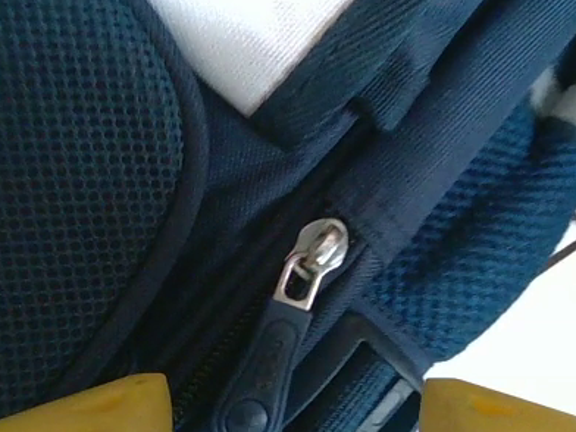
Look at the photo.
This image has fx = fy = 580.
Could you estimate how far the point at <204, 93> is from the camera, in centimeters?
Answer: 11.3 centimeters.
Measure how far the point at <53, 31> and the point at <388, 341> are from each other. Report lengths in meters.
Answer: 0.093 meters.
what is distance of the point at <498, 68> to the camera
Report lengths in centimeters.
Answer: 12.7 centimeters.
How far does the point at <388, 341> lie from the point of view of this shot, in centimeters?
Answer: 13.1 centimeters.
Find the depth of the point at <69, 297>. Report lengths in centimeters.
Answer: 10.3 centimeters.
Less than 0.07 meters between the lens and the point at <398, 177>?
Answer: No.
